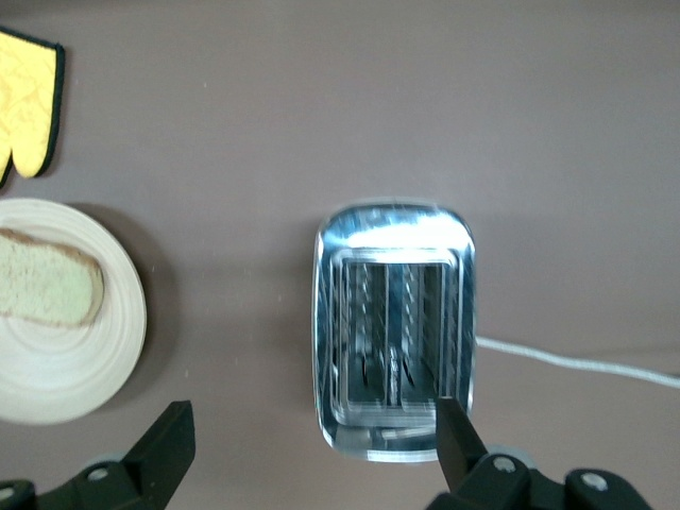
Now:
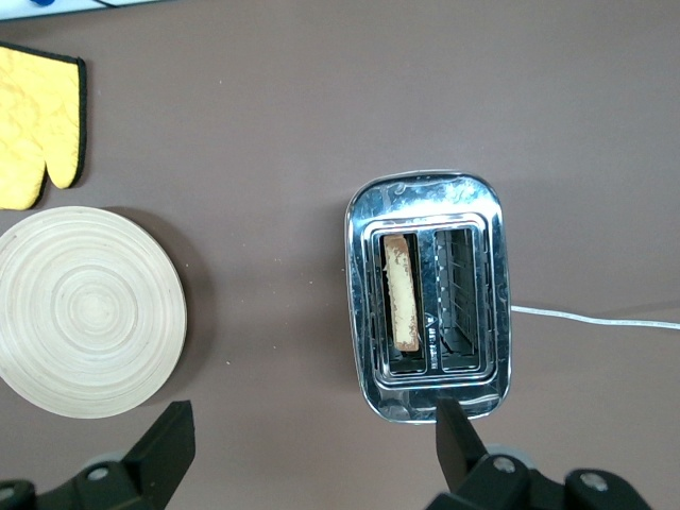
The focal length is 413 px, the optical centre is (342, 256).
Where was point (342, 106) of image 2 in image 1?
[327, 123]
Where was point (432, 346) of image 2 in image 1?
[393, 380]
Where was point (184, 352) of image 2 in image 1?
[141, 359]
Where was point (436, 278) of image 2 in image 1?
[403, 310]
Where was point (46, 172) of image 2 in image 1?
[11, 159]
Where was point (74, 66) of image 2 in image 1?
[53, 52]
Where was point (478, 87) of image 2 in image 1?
[464, 118]
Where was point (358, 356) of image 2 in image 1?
[317, 383]
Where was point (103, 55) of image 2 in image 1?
[84, 45]
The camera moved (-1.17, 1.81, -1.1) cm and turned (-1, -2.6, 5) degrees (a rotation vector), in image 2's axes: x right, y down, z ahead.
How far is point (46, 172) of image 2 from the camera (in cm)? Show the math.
Same point in image 1: (11, 159)
Lens distortion: small
With the camera's turn undone = (11, 159) rotated by (1, 2.6, -5) degrees = (32, 182)
Disparity in x = 32 − 46 = -14 px
Pixels from centre = 32 − 342 = -310 px
Depth = (focal length × move right − pixels from centre × move ahead) ÷ disparity = (413 × (-1.17) − (-310) × (-1.1)) ÷ (-14) = (-483.21 − 341) ÷ (-14) = -824.21 ÷ (-14) = 58.9 cm
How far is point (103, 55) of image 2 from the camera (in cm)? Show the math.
Same point in image 1: (84, 45)
Lens distortion: small
With the camera's turn undone = (84, 45) rotated by (1, 2.6, -5) degrees = (90, 64)
Disparity in x = 90 − 103 = -13 px
Pixels from centre = 90 − 342 = -252 px
Depth = (focal length × move right − pixels from centre × move ahead) ÷ disparity = (413 × (-1.17) − (-252) × (-1.1)) ÷ (-13) = (-483.21 − 277.2) ÷ (-13) = -760.41 ÷ (-13) = 58.5 cm
